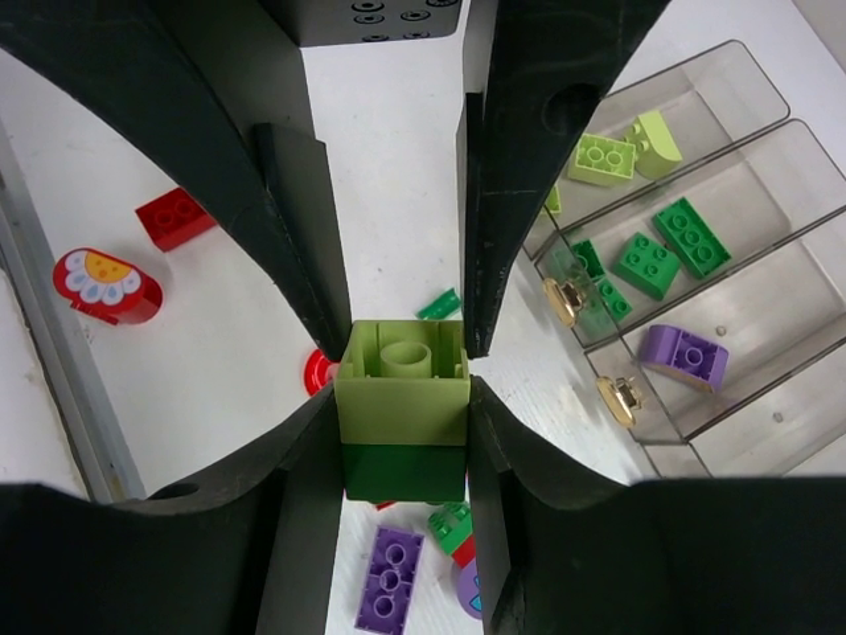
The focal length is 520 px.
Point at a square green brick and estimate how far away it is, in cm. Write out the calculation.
Location: (403, 373)
Edges: (333, 382), (468, 382)
Apparent size = 468 - 333 = 135 px
Real size ~ 3.2 cm
Distance from the camera = focal length * real size / apparent size = 520 * 3.2 / 135 = 12.3 cm
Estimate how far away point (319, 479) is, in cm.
10.4
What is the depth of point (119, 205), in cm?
40.0
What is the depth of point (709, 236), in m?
0.420
